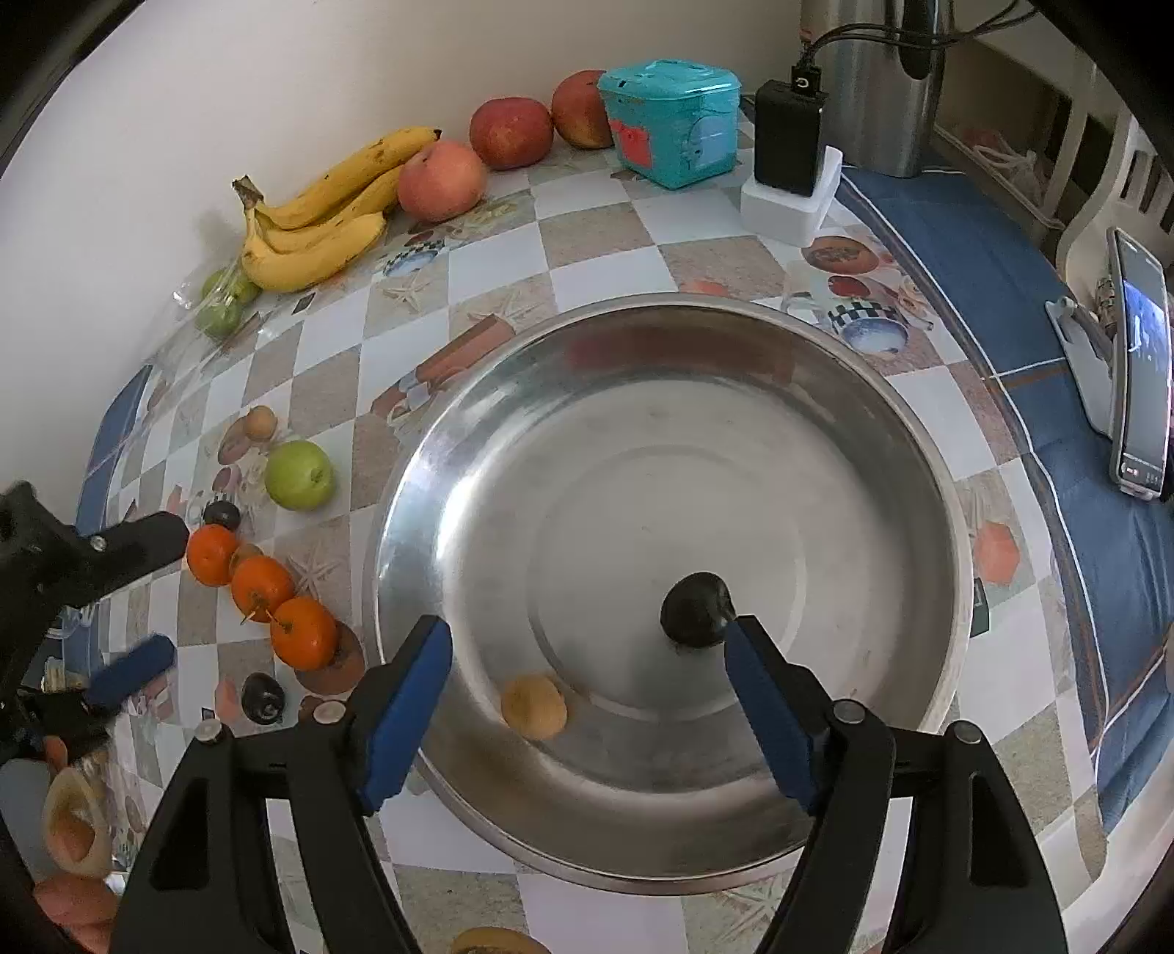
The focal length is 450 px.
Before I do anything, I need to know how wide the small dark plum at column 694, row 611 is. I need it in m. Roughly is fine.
Looks like 0.03 m.

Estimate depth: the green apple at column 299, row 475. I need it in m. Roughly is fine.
About 0.20 m from the camera.

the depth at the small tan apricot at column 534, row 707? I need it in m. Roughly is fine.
Looks like 0.15 m.

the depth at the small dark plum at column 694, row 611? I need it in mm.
Estimated at 148 mm.

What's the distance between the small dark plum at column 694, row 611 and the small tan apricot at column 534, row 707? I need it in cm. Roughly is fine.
Roughly 7 cm.

